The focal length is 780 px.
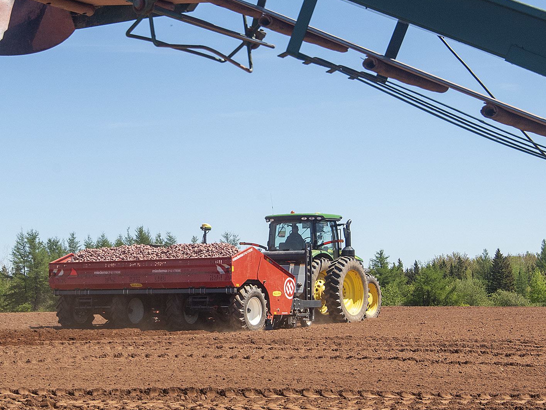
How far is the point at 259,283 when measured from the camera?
15.5 m

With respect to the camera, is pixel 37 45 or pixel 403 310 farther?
pixel 403 310

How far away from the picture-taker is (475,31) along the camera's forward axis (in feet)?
10.3

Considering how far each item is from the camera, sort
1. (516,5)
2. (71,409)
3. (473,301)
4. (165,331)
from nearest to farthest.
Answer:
(516,5), (71,409), (165,331), (473,301)

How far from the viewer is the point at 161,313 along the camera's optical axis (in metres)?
16.4

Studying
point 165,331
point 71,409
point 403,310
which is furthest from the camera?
point 403,310

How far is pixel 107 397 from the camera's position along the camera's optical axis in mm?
8327

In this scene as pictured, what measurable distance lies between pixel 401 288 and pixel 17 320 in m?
23.1

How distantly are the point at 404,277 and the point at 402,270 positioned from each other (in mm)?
381

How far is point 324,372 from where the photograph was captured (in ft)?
32.9

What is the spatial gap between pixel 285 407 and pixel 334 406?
50 centimetres

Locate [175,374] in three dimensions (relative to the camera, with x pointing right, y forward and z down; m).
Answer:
(-1.25, 9.85, 2.17)

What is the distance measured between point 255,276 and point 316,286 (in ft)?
8.06

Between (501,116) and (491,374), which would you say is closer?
(501,116)

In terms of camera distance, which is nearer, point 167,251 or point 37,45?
point 37,45

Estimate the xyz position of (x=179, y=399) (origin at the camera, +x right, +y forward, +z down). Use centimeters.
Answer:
(-100, 821, 207)

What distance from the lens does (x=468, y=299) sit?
39.3 m

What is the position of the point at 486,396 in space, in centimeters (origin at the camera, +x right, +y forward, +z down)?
(226, 826, 203)

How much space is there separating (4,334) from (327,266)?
7.08 m

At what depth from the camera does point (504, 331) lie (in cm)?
1636

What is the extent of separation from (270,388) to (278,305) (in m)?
7.22

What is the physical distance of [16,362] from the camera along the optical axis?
11221 mm

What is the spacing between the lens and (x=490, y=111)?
11.6 ft
